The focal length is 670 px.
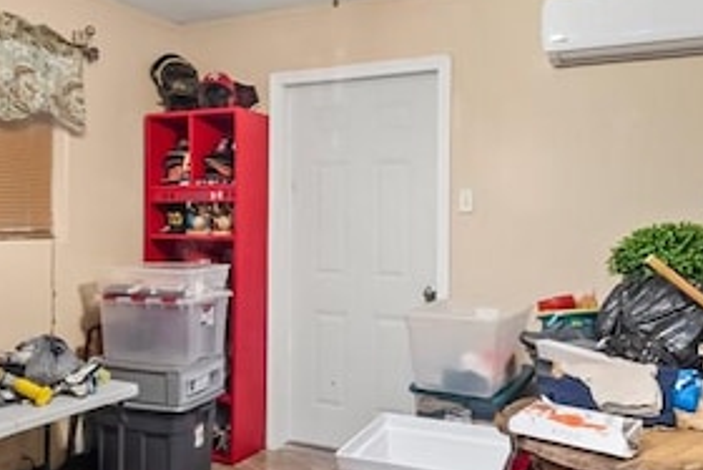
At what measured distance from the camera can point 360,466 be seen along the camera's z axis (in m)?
2.22

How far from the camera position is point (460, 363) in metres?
2.76

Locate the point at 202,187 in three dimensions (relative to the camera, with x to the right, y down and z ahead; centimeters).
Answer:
(-82, -26, 360)

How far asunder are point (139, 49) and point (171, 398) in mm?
1900

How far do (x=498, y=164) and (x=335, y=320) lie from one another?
123 centimetres

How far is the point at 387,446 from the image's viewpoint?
2594 mm

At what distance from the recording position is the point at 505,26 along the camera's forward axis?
3201 mm

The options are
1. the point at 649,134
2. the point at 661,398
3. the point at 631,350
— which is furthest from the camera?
the point at 649,134

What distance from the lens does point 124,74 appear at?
356cm

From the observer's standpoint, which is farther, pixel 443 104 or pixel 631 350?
pixel 443 104

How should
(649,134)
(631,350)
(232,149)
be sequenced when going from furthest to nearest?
(232,149) > (649,134) > (631,350)

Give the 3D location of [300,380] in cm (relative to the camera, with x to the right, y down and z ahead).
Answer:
(-30, 82, 385)

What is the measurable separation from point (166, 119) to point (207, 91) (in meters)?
0.29

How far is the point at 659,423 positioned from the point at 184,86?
2789 millimetres

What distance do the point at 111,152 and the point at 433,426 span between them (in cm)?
217

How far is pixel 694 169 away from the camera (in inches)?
114

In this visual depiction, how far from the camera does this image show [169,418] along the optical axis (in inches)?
123

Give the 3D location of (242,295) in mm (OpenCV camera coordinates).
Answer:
(-590, 314, 3581)

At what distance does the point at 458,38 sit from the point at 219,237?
1605 millimetres

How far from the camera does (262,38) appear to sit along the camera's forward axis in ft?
12.3

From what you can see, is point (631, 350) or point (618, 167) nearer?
point (631, 350)

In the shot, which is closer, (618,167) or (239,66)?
(618,167)

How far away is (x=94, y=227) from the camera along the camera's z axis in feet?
11.2
